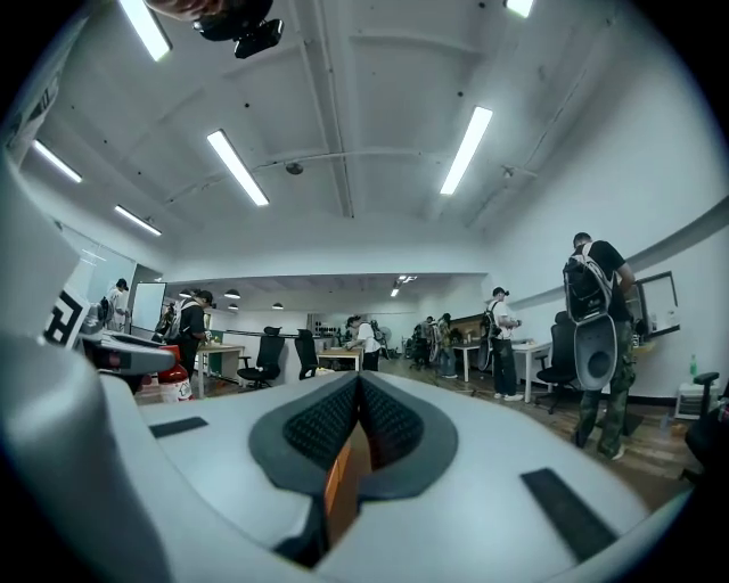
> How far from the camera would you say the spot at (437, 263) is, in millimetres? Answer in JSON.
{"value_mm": 3037}
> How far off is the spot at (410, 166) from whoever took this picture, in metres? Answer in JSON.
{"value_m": 2.252}
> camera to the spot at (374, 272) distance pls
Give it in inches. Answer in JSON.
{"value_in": 120.2}
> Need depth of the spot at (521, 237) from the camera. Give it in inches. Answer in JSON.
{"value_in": 85.1}
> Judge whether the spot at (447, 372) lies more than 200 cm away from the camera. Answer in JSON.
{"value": true}
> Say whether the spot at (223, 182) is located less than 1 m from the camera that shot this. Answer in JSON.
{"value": false}
